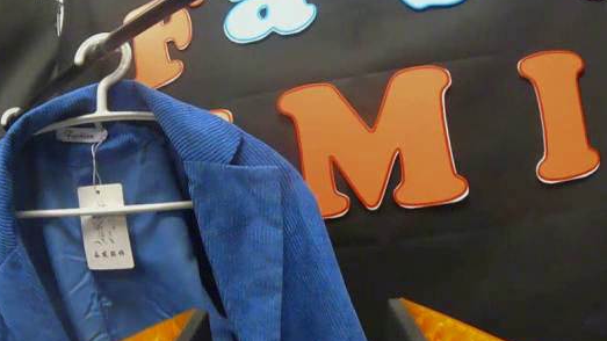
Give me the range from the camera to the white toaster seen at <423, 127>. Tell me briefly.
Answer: This image doesn't seem to have a white toaster in it.
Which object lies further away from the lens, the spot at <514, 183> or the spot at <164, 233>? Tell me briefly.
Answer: Farther: the spot at <514, 183>
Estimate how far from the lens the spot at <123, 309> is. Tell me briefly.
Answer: The depth is 34.5 centimeters.
